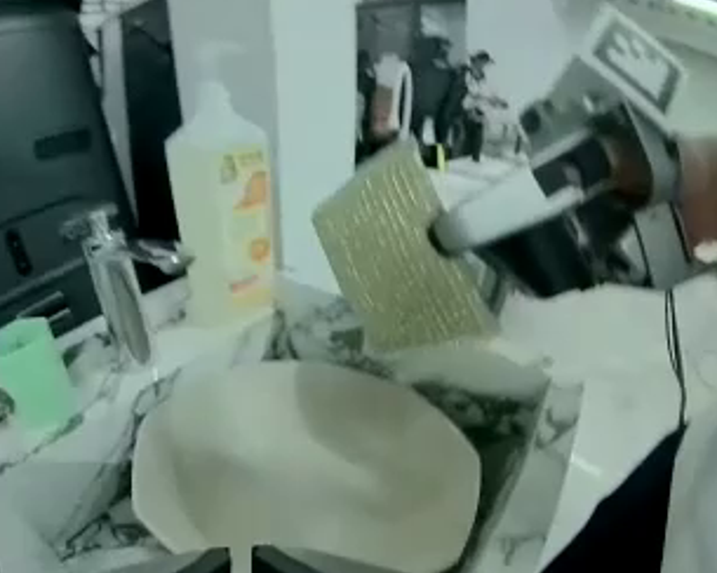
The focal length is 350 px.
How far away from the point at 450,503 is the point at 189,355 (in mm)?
300

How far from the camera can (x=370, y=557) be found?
27.1 centimetres

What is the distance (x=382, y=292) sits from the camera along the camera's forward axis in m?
0.237

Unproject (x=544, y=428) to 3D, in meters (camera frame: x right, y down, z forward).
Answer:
(0.145, 0.097, 0.259)

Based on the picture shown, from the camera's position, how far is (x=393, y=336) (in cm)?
24.0

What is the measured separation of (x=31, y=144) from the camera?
0.443m

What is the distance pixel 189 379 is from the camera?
35.1 centimetres

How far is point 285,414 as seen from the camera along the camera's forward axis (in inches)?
16.10

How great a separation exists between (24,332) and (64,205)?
41.1cm

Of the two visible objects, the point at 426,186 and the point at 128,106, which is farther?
the point at 128,106

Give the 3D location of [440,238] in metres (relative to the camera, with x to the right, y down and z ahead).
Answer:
(0.045, -0.027, 0.209)

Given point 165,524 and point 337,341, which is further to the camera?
point 337,341

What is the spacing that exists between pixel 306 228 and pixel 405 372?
0.335 m

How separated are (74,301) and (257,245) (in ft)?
1.512

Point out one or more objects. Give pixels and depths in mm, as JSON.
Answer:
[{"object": "sink", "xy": [302, 468], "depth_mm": 367}]

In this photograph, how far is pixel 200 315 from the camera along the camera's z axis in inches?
16.19

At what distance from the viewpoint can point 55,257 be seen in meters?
0.512

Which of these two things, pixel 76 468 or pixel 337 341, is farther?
pixel 337 341
